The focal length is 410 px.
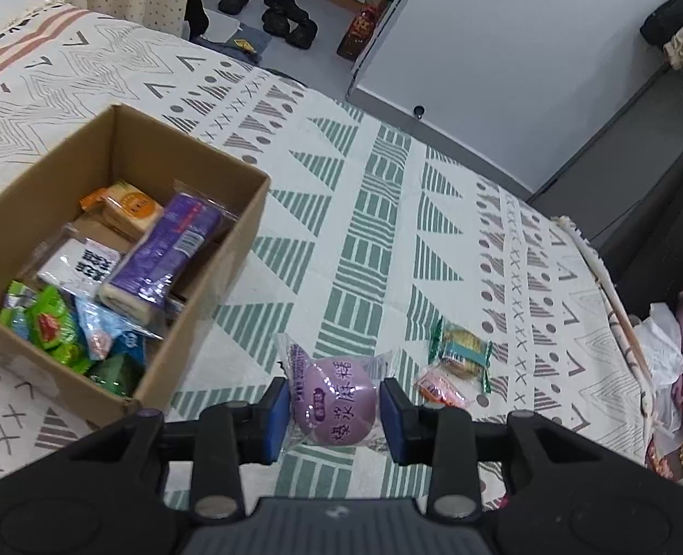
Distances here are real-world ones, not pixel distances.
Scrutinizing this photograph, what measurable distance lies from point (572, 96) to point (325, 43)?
1.15m

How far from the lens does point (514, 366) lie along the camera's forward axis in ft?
1.44

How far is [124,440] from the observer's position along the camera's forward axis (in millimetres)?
81

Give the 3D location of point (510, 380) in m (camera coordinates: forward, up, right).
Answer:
(0.427, -0.116, 0.193)

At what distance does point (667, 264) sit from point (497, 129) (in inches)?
41.14

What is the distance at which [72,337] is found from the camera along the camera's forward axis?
0.710 ft

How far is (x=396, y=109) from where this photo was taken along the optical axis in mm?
1496

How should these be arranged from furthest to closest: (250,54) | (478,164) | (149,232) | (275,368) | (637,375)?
(478,164), (250,54), (637,375), (275,368), (149,232)

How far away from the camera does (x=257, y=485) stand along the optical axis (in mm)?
257

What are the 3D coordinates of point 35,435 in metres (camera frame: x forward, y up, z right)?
(0.204, -0.106, -0.209)

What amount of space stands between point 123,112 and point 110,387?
0.21m

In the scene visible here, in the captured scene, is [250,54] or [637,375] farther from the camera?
[250,54]

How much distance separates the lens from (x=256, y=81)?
0.54 m

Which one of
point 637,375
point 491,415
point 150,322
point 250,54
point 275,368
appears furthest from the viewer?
point 250,54

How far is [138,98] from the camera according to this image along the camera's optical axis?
1.424 feet

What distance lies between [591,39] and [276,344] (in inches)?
60.32

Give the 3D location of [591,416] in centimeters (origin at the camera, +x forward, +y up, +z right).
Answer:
(44.4, -18.0, 33.2)

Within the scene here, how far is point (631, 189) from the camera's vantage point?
1115mm

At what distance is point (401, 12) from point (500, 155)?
719 mm

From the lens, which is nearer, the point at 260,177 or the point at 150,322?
the point at 150,322

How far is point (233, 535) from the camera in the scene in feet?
0.17

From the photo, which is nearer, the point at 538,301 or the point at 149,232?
the point at 149,232

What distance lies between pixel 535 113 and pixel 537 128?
68 millimetres
